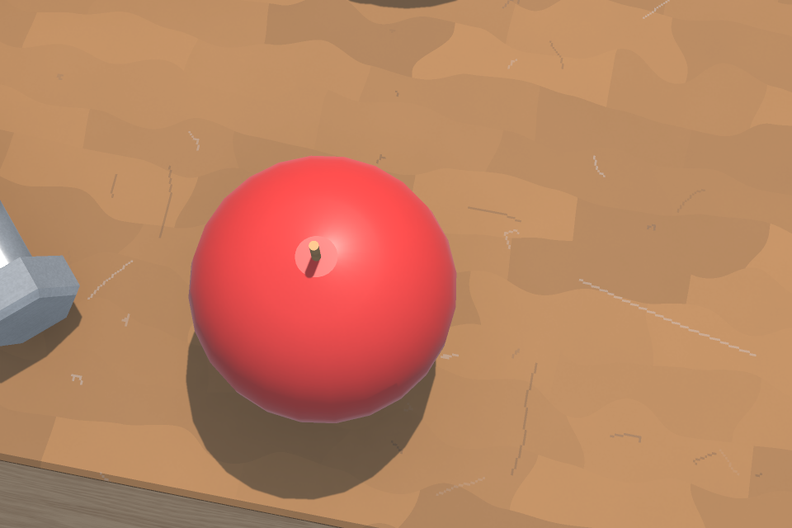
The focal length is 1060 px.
### How far does the camera sit from point (292, 345)? Roughly is fine.
The depth of point (292, 345) is 273 mm.

### need distance point (219, 345) to point (292, 345)
Roughly is fine.
The distance from point (219, 345) to point (292, 345) is 23 mm.

### What's the distance from my viewpoint to point (219, 345)? Roughly is fine.
The picture puts point (219, 345) at a depth of 283 mm.

### Depth to point (278, 464), please. Roughly is fine.
From the viewpoint of this photo, point (278, 464) is 329 mm away.

### Would point (326, 297) be farther from the viewpoint than point (112, 12)? Answer yes or no.
no

### Estimate depth: point (545, 377). Roughly is fine.
Point (545, 377) appears at a camera distance of 337 mm.

